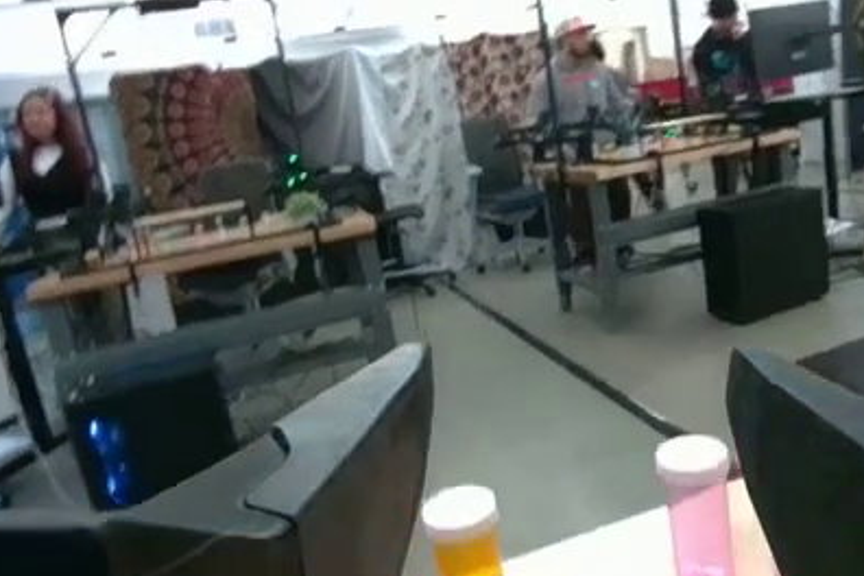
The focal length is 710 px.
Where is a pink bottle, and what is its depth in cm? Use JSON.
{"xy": [692, 457], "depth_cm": 25.7}
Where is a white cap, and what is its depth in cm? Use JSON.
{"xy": [454, 513], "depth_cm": 24.7}
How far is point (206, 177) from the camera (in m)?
3.24
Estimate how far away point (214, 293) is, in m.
3.11
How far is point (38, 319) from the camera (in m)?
2.70
